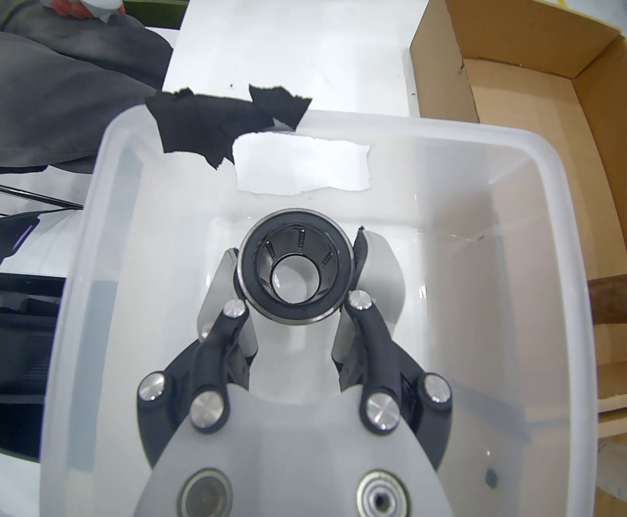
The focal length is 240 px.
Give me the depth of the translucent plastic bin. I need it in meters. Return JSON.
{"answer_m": 0.132}

